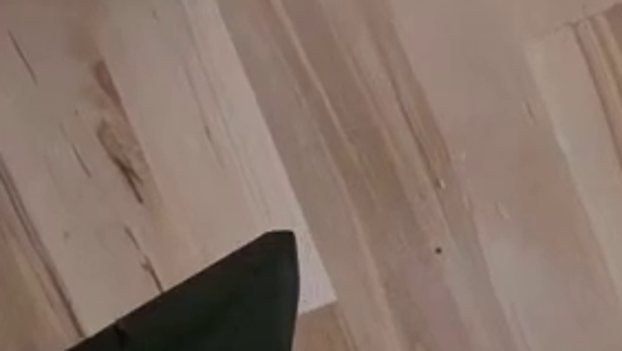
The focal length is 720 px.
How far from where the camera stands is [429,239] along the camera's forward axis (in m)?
0.235

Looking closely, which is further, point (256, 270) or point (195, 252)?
point (195, 252)

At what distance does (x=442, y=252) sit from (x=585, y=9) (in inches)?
3.60

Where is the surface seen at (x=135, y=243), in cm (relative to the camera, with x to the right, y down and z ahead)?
(-5.8, 2.3, 26.2)

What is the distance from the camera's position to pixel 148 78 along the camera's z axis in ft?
0.833

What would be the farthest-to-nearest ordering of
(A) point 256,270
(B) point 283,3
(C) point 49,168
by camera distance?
(C) point 49,168
(B) point 283,3
(A) point 256,270

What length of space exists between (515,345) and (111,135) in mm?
154

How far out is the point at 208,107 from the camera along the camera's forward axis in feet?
0.819

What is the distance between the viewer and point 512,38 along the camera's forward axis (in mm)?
221

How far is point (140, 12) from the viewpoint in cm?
25.2

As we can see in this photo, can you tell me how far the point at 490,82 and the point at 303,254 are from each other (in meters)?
0.085

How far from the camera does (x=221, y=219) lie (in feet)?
0.829

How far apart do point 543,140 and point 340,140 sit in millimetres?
67

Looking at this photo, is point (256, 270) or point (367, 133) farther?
point (367, 133)

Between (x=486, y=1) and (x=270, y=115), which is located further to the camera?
(x=270, y=115)

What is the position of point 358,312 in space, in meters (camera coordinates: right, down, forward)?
(0.017, 0.046, 0.244)

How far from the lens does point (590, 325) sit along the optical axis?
8.84 inches

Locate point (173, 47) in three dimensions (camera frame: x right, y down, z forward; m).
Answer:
(-0.045, -0.043, 0.250)

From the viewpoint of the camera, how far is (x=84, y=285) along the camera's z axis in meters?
0.268

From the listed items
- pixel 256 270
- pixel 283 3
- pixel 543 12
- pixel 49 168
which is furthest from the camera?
pixel 49 168

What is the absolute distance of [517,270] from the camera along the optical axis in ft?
0.751

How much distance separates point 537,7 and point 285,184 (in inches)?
3.98

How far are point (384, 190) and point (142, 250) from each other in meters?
0.087
